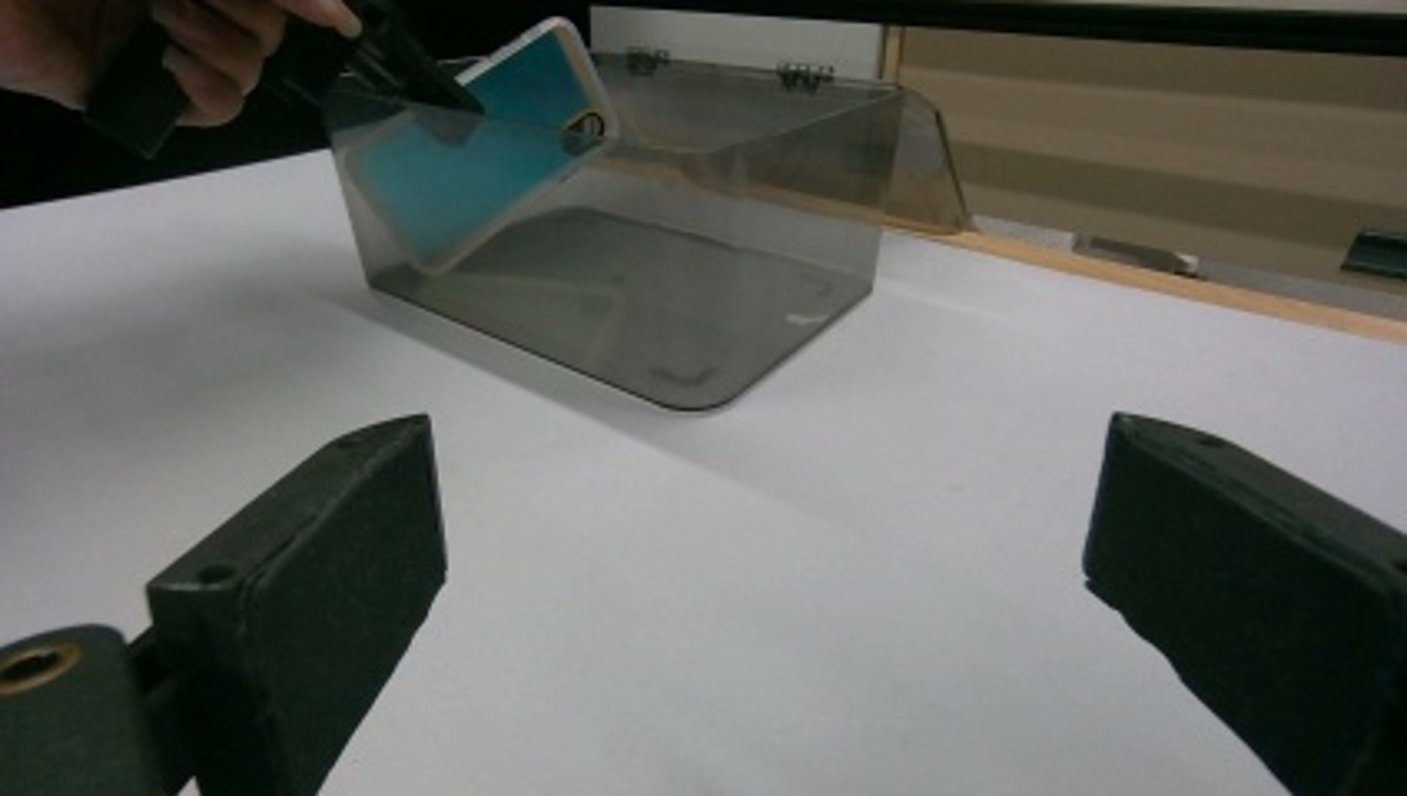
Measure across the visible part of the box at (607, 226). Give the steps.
Real span ≈ 25.1 cm
Edge pixels: (346, 199), (874, 255)
Span in pixels = sqrt((874 - 346)^2 + (255 - 199)^2) = 531 px
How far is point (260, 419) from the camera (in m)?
0.27
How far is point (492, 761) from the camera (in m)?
0.16
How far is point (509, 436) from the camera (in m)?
0.26
